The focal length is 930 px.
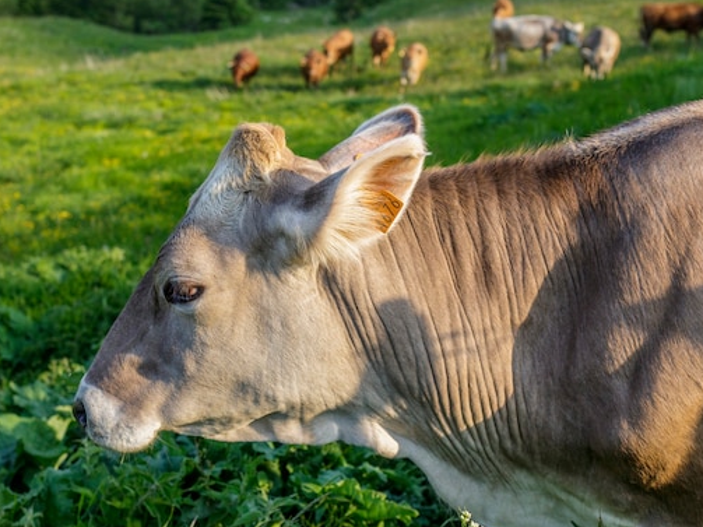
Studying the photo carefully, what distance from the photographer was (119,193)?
43.3 ft

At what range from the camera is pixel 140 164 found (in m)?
15.2

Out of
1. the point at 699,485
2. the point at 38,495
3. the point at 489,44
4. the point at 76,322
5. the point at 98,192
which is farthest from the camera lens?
the point at 489,44

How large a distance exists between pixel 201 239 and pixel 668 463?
5.50 feet

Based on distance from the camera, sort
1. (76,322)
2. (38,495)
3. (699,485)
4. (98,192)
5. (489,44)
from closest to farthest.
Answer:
(699,485)
(38,495)
(76,322)
(98,192)
(489,44)

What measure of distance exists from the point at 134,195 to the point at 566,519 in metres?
10.5

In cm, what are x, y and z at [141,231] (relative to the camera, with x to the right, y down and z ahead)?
(-243, -37, 1085)

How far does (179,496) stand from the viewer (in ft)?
13.1

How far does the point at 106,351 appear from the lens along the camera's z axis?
3335mm

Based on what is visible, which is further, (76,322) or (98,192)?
(98,192)

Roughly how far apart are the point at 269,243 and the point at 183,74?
82.0 ft

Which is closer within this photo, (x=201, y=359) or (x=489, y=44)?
(x=201, y=359)

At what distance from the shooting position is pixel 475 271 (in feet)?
10.7

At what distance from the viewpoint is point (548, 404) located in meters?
3.09

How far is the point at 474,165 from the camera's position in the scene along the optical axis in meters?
3.46

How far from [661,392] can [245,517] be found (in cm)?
169

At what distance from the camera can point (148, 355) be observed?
3.26 m

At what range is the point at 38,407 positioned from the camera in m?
5.44

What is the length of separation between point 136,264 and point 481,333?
6.45 m

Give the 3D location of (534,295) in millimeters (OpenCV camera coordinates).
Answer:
(624, 110, 3172)

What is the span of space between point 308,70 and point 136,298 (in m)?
22.2

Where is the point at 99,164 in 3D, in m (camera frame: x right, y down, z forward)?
(-4.18, -1.65, 15.56)

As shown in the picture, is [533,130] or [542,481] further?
[533,130]
